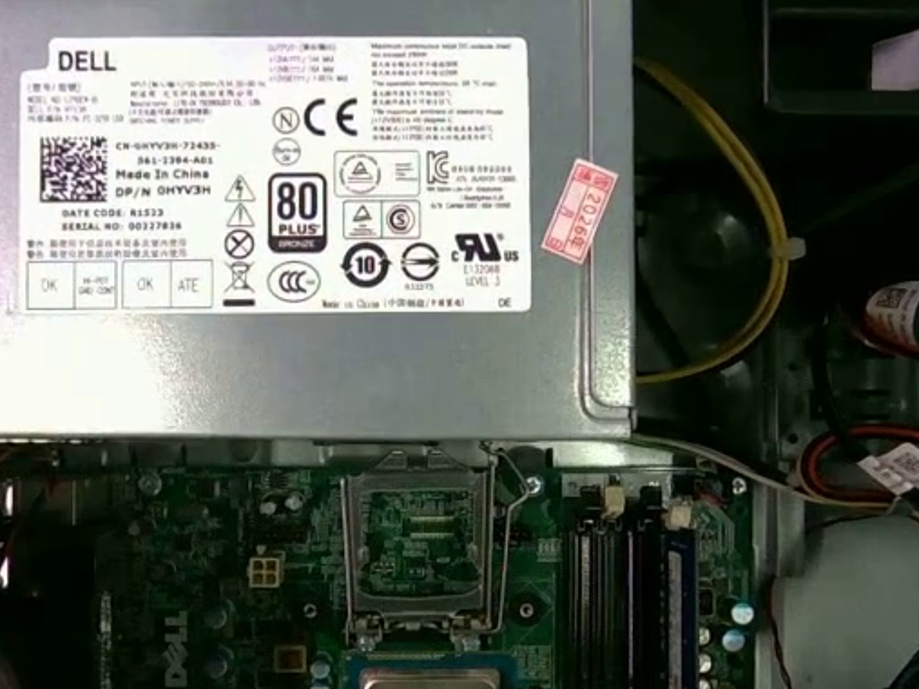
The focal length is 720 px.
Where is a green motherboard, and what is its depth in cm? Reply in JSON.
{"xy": [202, 590], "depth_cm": 25.0}
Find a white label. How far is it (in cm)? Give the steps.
Pixel: (193, 218)
Edge pixels: (22, 176), (527, 174)
Span in the image = √((527 − 22)² + (176 − 174)²) = 505 px
Actual span ≈ 7.8 cm
Depth = focal length × actual span / span in the image = 720 × 7.8 / 505 = 11.1 cm
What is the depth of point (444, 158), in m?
0.110
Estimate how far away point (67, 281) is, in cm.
10.9
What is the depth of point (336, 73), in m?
0.110
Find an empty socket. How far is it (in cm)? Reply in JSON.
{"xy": [417, 539], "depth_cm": 25.1}
